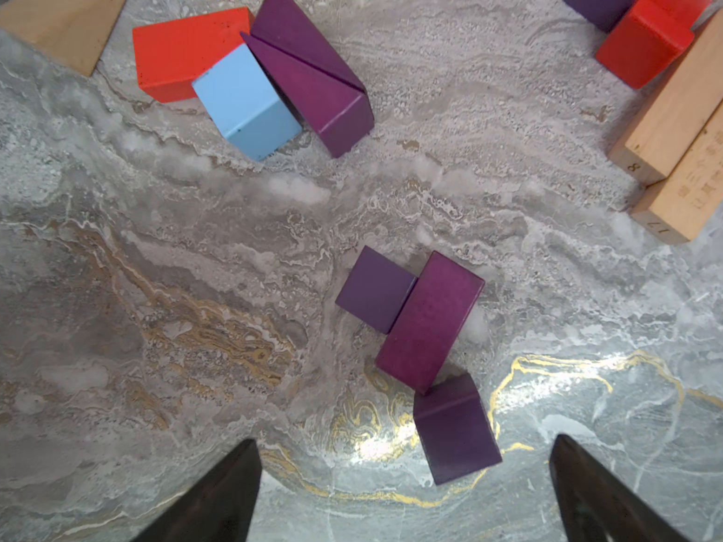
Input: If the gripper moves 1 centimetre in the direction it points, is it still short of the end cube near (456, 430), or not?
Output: Yep
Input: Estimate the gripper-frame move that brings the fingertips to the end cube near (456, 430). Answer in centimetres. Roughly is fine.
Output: It's 2 centimetres to the right, 3 centimetres down and 3 centimetres forward in the gripper's frame.
